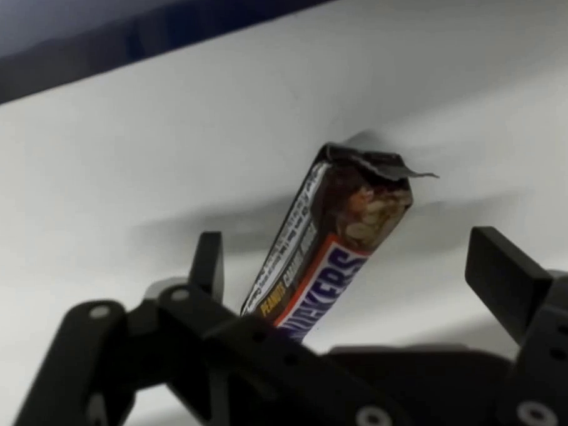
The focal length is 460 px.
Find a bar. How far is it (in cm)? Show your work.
Location: (323, 256)
Edge pixels: (291, 205), (363, 264)
Span in the image = sqrt((363 - 291)^2 + (264 - 205)^2) = 93 px
Real span ≈ 3.2 cm
Depth = focal length * real span / span in the image = 460 * 3.2 / 93 = 15.8 cm
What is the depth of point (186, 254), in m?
0.169
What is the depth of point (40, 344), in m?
0.193
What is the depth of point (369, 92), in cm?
13.3
